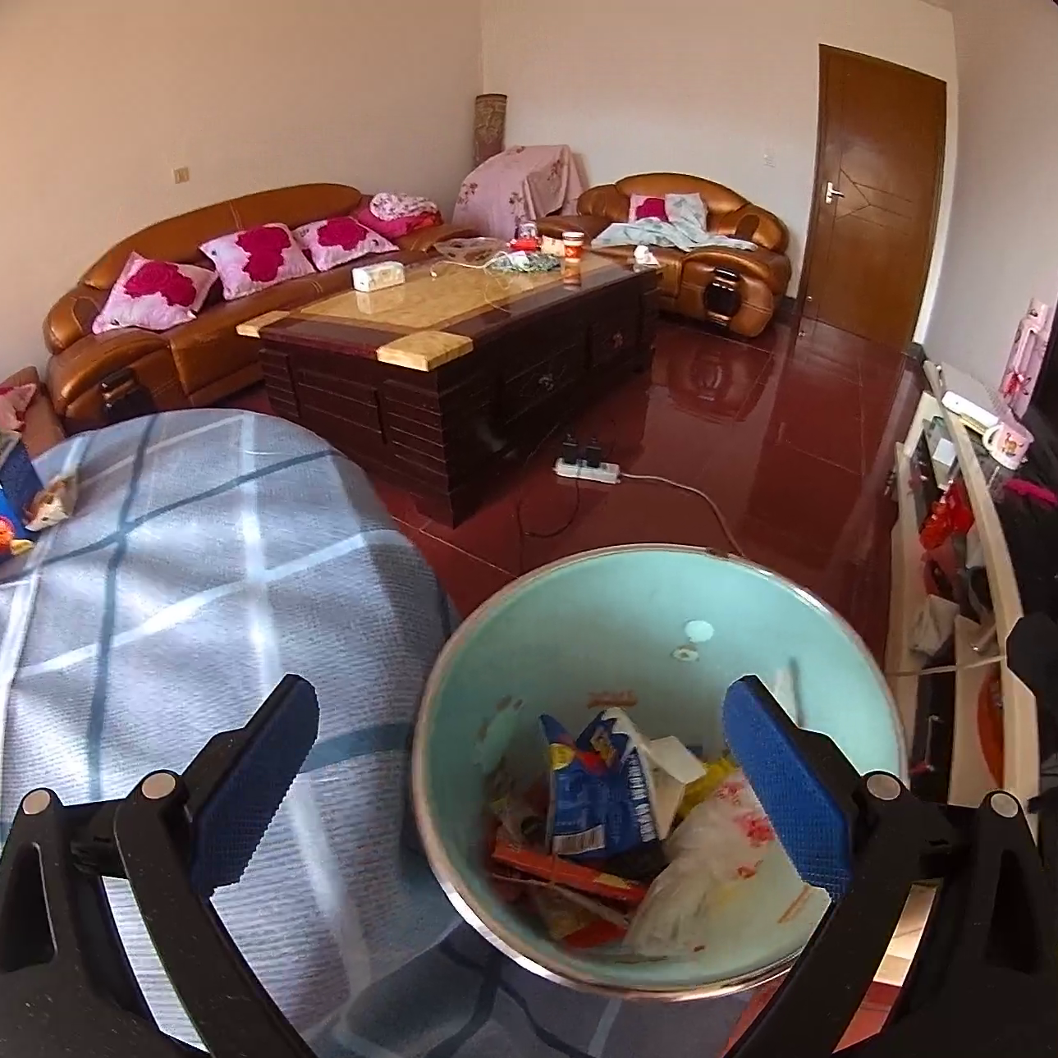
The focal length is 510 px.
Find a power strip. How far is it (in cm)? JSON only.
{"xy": [580, 472], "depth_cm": 132.3}
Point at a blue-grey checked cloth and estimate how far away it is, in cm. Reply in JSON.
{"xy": [224, 553], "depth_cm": 24.4}
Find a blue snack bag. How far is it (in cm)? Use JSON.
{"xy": [598, 817], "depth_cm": 26.0}
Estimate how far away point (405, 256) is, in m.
2.133
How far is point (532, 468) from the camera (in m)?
1.381
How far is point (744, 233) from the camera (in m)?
2.330
